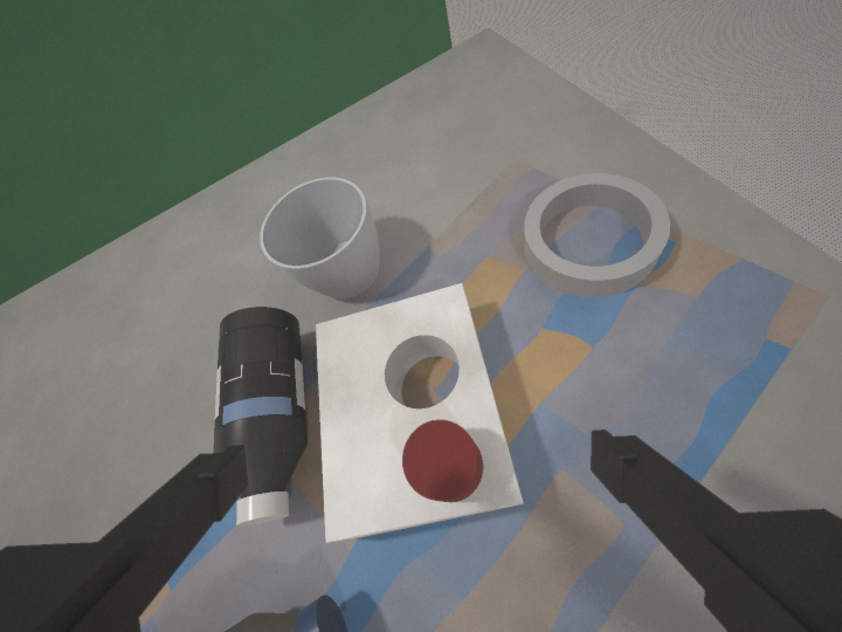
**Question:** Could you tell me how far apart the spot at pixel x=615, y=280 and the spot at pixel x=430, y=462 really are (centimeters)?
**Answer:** 18

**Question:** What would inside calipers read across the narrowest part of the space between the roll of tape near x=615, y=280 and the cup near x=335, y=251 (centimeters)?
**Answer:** 12

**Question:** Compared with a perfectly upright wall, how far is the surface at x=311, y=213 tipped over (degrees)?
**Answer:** 9

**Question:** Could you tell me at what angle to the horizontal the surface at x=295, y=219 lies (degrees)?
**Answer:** 83

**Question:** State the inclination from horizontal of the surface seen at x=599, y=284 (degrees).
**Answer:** 88

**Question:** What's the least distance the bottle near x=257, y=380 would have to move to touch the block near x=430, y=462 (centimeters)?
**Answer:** 2

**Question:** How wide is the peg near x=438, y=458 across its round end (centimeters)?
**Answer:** 4

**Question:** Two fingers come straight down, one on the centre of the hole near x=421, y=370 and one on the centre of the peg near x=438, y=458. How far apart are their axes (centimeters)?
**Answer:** 6

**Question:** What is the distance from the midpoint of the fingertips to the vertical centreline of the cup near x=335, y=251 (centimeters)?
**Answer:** 21

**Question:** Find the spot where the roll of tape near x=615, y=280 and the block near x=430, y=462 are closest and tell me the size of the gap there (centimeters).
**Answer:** 6

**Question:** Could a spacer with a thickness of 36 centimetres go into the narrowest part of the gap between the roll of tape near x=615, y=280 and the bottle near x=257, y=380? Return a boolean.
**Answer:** false

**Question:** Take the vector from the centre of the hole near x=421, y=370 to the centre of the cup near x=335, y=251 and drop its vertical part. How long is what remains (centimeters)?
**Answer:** 14

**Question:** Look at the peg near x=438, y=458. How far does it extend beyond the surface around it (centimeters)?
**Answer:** 3

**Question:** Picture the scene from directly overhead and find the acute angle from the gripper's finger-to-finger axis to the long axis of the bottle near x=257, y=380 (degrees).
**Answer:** 80

